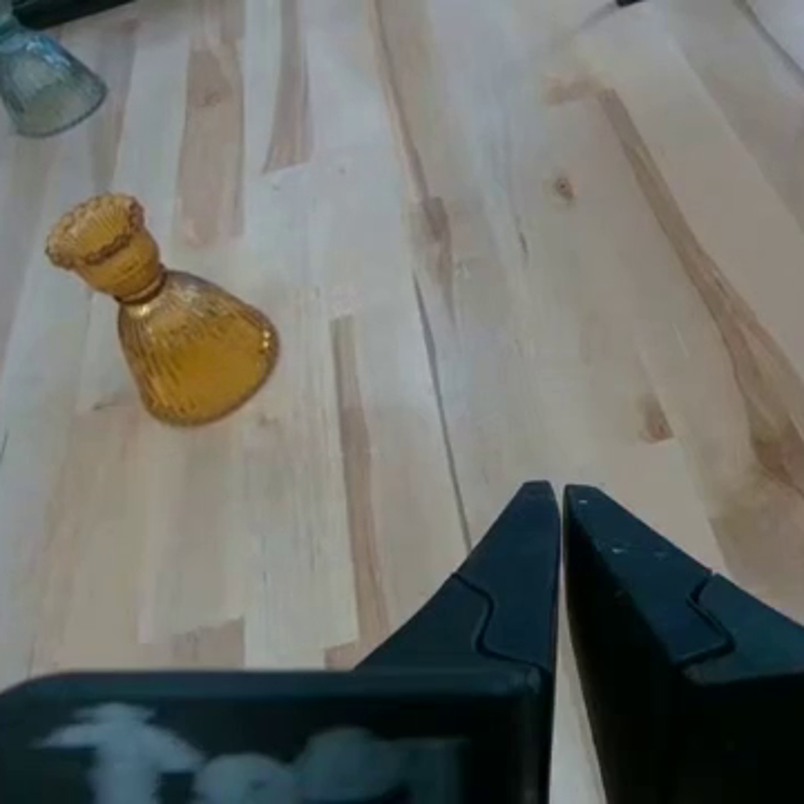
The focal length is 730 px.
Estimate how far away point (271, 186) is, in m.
0.415
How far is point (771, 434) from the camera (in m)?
0.273
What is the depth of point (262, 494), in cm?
30.1
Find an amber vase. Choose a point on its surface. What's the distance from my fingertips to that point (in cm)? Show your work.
Where the fingertips would meet: at (573, 527), depth ~ 10.9 cm
Amber vase: at (197, 338), depth ~ 31.3 cm
Forward = object depth - fingertip depth = 31.3 - 10.9 = 20.4 cm
Right of the fingertips ~ -14.2 cm
Down from the fingertips ~ -4.6 cm
Distance = sqrt(forward**2 + right**2 + down**2) = sqrt(20.4**2 + (-14.2)**2 + (-4.6)**2) = 25.3 cm
